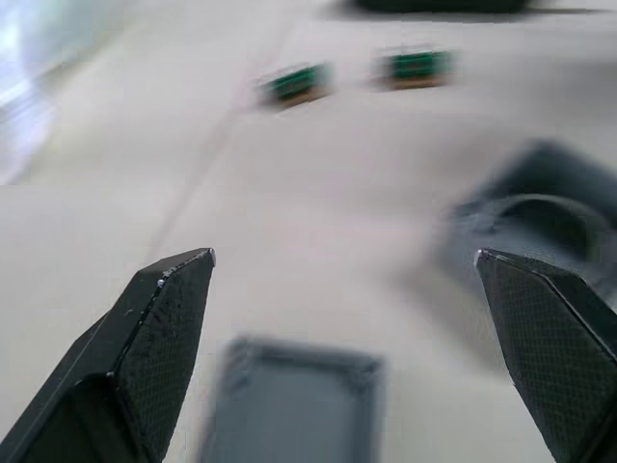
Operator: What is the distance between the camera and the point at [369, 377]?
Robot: 0.171m.
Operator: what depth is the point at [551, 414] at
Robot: 0.069m.
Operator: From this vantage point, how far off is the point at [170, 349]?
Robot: 0.072m.
